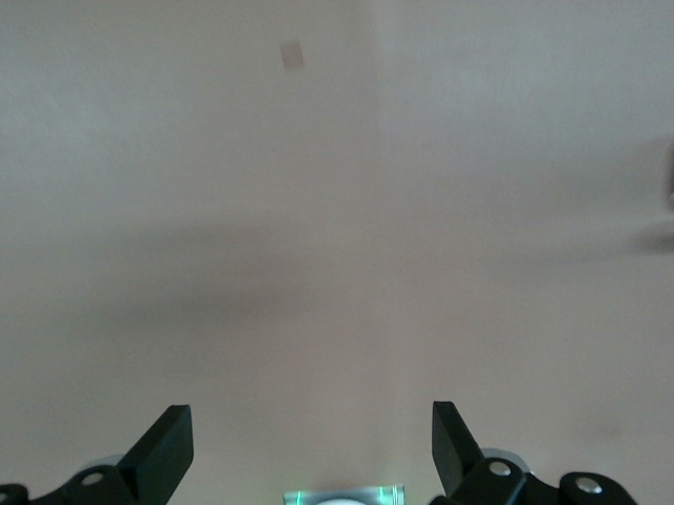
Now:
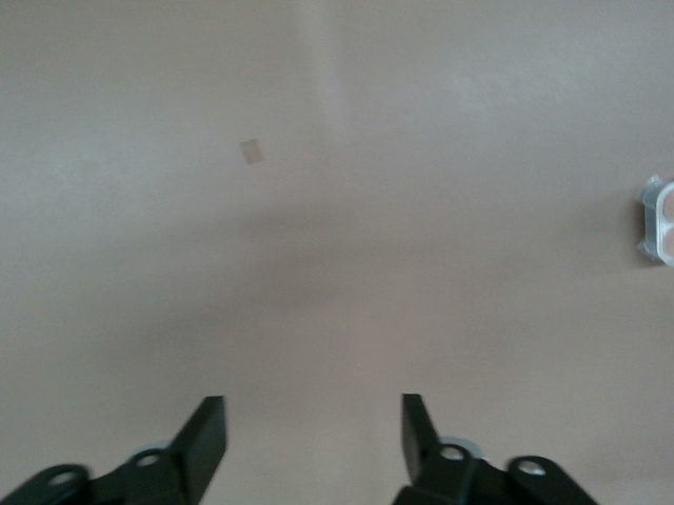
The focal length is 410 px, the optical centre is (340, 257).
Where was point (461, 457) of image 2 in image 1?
on the gripper
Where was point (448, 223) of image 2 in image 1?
[491, 155]
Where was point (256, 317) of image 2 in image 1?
[275, 245]
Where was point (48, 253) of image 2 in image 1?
[36, 153]
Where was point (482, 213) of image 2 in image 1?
[528, 147]
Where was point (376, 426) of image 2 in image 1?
[391, 373]
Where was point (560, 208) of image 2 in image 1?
[604, 149]
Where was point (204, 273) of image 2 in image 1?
[222, 190]
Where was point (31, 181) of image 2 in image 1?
[21, 63]
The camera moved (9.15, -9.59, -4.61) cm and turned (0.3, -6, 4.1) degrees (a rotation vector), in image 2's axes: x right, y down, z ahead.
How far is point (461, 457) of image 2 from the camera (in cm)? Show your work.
In image 1: it moves with the camera, so can't triangulate
Depth by eye ≈ 11.0 cm
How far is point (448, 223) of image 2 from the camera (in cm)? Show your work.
In image 1: (491, 155)
Lens distortion: small
With the camera's turn undone = (491, 155) rotated by (-0.3, 6, -4.1) degrees = (533, 140)
Disparity in x = 533 - 448 = 85 px
Pixels from centre = 533 - 340 = 193 px
Depth = (focal length · move right - pixels from centre · move ahead) / disparity = (410 · 9.15 - 193 · (-4.61)) / 85 = (3751.5 - (-889.73)) / 85 = 4641.23 / 85 = 54.6 cm
